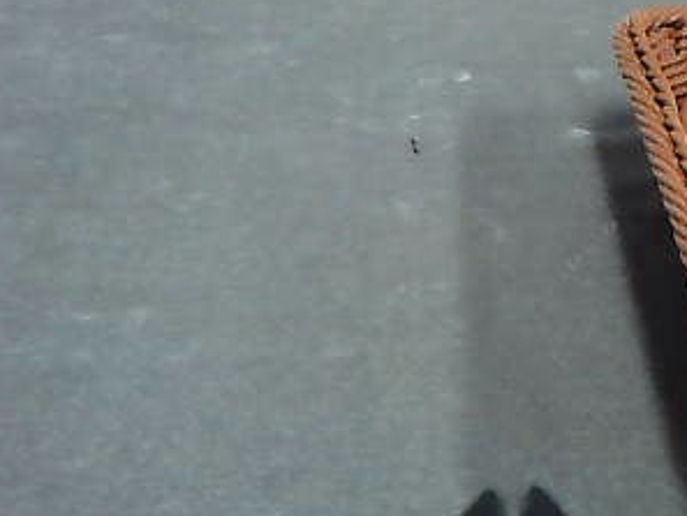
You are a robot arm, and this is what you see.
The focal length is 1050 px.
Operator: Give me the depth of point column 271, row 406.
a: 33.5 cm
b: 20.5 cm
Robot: a: 33.5 cm
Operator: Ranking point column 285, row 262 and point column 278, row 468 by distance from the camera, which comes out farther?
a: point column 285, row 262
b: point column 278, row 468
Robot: a: point column 285, row 262
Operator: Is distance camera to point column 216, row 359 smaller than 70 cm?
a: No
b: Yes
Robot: b: Yes
